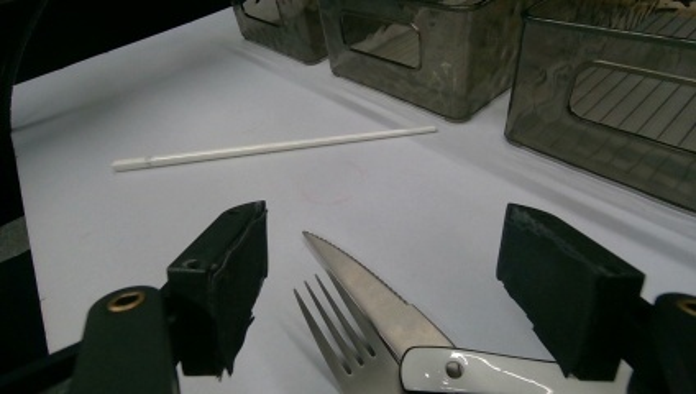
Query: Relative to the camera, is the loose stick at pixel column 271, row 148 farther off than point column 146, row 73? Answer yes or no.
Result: No.
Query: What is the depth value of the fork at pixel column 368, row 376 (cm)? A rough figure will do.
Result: 14
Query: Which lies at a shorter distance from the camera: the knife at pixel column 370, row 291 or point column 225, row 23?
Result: knife at pixel column 370, row 291
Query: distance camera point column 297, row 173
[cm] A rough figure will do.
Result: 24
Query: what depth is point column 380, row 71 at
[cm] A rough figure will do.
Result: 28
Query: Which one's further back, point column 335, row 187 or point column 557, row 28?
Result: point column 335, row 187
